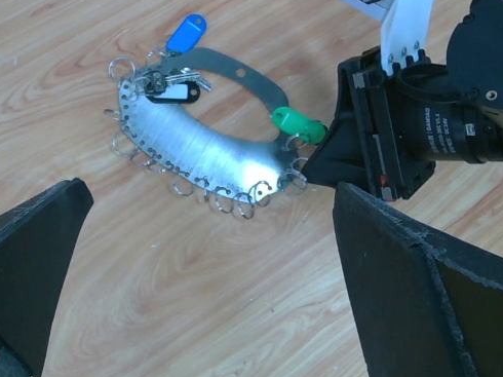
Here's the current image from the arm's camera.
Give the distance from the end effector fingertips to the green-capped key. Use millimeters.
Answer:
~250 millimeters
